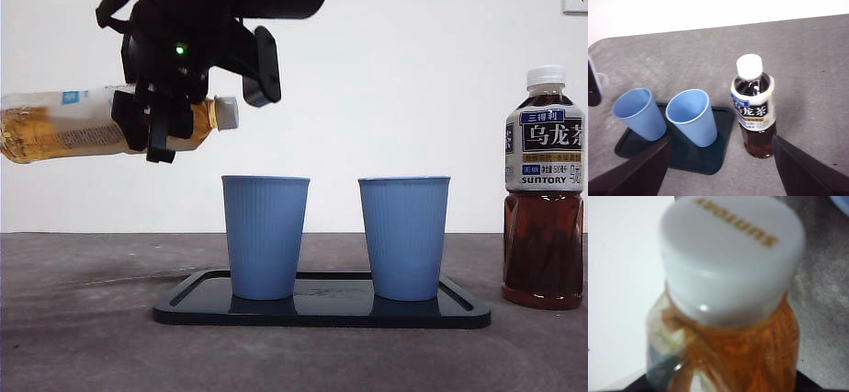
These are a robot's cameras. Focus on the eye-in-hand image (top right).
Input: Which is the far one, the point at <807, 20> or the tray at <711, 161>?
Output: point at <807, 20>
Input: Order the point at <804, 134> and the point at <656, 12> by distance to the camera: which is closest?
Output: point at <804, 134>
Input: Between the cups at <641, 114> and the point at <820, 182>, which is further from where the shot was taken?
Output: cups at <641, 114>
Input: Camera distance of the point at <740, 7>? Report lengths in inches. Leave out the unit.
Output: 26.2
Input: How far off is the point at <796, 162> from whoever took this picture? Report lengths in inches. Leave out the unit.
Output: 3.5
